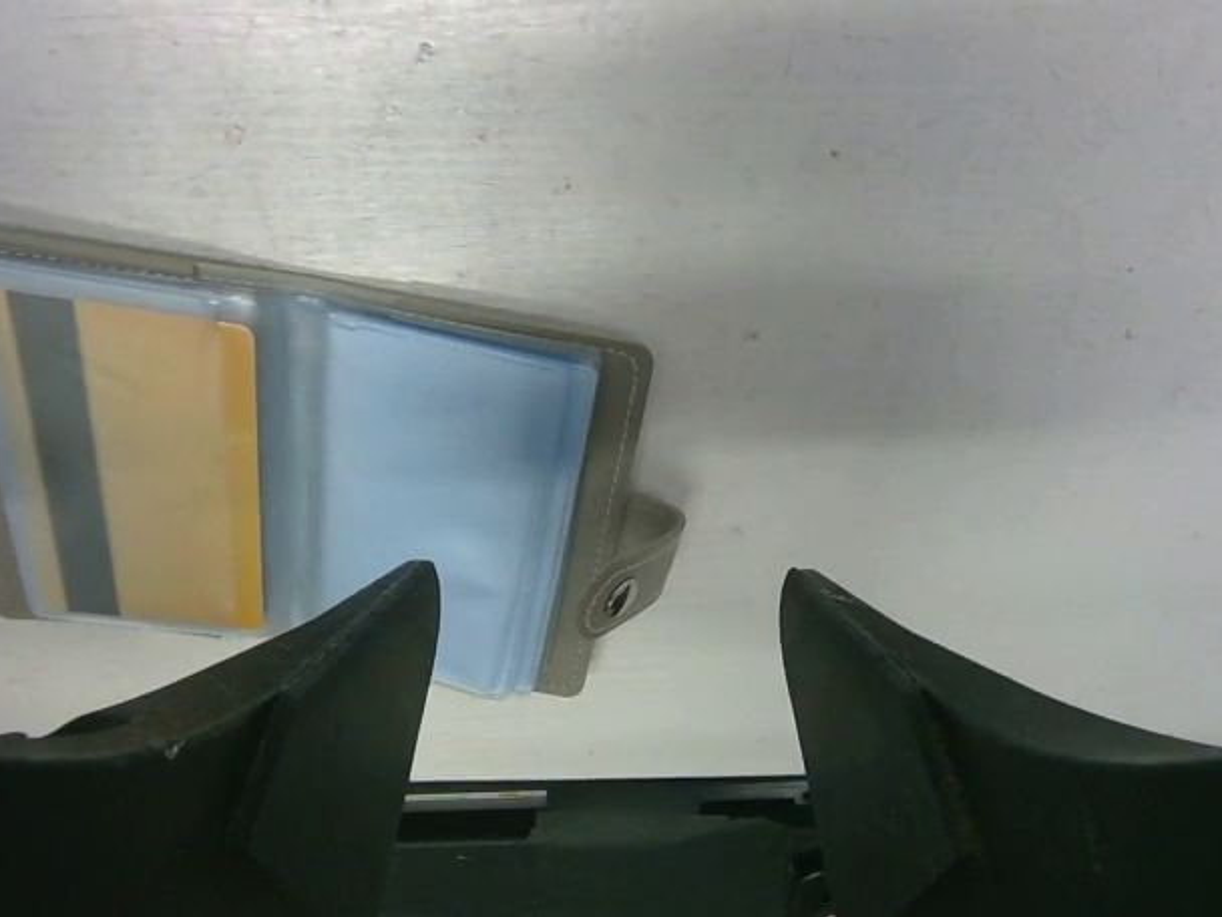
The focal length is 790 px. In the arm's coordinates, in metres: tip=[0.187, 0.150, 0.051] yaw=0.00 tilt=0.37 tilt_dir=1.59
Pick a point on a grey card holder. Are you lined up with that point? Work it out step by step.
Grey card holder: at (620, 533)
Spot straight below the gripper: (611, 470)
Offset right in the picture ≈ 0.003 m
Offset up in the picture ≈ -0.018 m
Picture right, in the arm's axes = (cos(yaw), sin(yaw)) = (cos(0.00), sin(0.00)) = (1.000, 0.000)
Picture up, in the arm's axes = (-sin(yaw), cos(yaw)) = (0.000, 1.000)
Move = offset right × picture right + offset up × picture up = 0.003 × (1.000, 0.000) + (-0.018) × (0.000, 1.000) = (0.003, -0.018) m
Target = tip + move = (0.187, 0.150) + (0.003, -0.018) = (0.190, 0.132) m
Length of the move = √(0.003² + (-0.018)²) = 0.018 m
Lined up (within 0.02 m)? 0.018 < 0.02, so yes
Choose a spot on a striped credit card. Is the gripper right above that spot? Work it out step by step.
Striped credit card: at (125, 421)
Spot straight below the gripper: (611, 470)
Offset right in the picture ≈ -0.111 m
Offset up in the picture ≈ 0.013 m
Picture right, in the arm's axes = (cos(yaw), sin(yaw)) = (cos(0.00), sin(0.00)) = (1.000, 0.000)
Picture up, in the arm's axes = (-sin(yaw), cos(yaw)) = (0.000, 1.000)
Move = offset right × picture right + offset up × picture up = -0.111 × (1.000, 0.000) + 0.013 × (0.000, 1.000) = (-0.111, 0.013) m
Target = tip + move = (0.187, 0.150) + (-0.111, 0.013) = (0.076, 0.163) m
Length of the move = √((-0.111)² + 0.013²) = 0.112 m
Lined up (within 0.02 m)? 0.112 ≥ 0.02, so no
